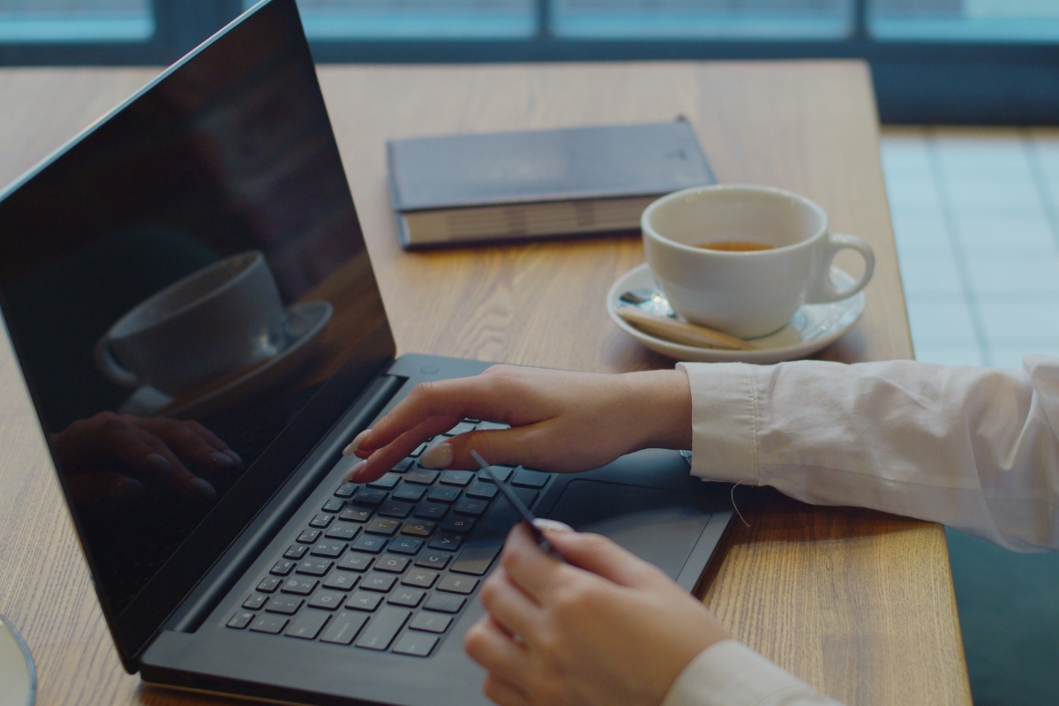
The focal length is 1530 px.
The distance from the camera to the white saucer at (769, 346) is ninety centimetres.
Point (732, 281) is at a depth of eighty-eight centimetres.
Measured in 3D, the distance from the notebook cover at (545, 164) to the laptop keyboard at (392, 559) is forty-five centimetres.
